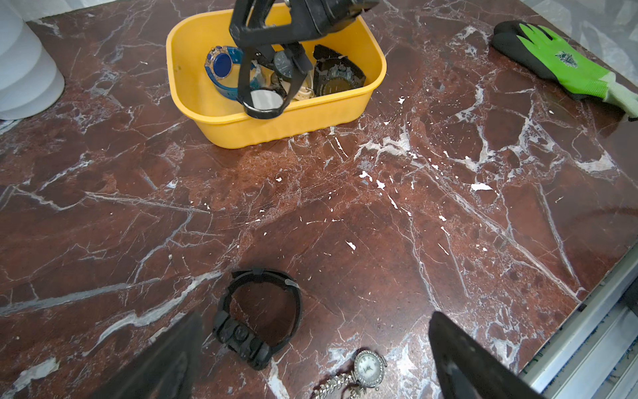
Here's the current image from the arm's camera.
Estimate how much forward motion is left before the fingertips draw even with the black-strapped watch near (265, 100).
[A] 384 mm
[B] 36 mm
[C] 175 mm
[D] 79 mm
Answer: C
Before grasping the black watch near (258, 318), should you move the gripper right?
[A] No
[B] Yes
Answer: A
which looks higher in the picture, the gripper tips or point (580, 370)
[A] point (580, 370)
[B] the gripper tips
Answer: B
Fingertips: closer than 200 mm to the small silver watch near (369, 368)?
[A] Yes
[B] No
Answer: A
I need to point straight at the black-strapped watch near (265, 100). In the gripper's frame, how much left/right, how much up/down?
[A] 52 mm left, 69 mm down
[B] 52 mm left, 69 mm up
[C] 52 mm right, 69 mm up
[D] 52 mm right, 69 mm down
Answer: B
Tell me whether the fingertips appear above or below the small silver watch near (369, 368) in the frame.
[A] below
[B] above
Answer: B
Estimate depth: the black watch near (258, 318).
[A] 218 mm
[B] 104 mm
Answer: A
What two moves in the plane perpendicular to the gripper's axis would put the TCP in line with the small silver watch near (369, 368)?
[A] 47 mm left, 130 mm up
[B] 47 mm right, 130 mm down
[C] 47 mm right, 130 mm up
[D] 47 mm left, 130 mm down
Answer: B
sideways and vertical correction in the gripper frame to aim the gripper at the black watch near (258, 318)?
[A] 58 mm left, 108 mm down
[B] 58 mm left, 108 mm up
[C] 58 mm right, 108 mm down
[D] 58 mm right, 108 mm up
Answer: A
